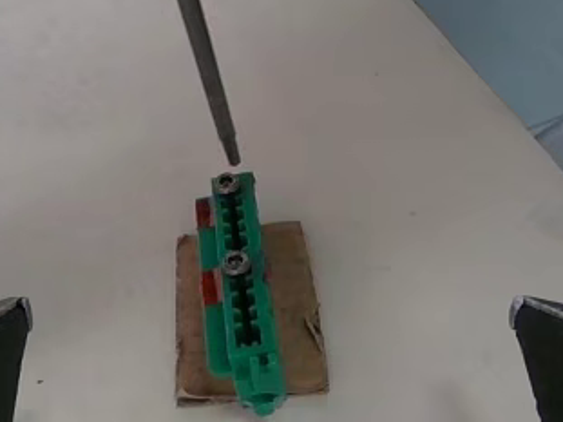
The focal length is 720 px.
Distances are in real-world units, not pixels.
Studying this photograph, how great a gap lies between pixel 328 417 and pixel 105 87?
0.353 feet

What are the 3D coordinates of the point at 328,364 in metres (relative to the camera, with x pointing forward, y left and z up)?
(0.126, -0.008, -0.027)

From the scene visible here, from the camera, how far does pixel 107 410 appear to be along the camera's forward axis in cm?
12.2

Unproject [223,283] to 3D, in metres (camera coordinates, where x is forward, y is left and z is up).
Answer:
(0.131, 0.011, -0.013)

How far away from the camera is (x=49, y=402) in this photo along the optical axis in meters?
0.124

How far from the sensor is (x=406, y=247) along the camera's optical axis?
141 millimetres

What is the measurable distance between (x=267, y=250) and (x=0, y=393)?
0.227ft

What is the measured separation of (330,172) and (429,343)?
46mm

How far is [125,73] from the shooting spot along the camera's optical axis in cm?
18.8

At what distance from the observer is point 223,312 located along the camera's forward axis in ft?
0.427

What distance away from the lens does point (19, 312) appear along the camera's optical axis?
94mm

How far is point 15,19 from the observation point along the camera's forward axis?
0.212 metres

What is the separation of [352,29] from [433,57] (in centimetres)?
2.4

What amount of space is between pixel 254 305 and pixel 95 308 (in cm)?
3.3

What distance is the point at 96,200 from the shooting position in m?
0.157

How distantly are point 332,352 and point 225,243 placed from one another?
2.9cm

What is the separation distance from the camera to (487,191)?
15.1cm

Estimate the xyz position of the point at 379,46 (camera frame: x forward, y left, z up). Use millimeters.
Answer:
(189, -24, 41)
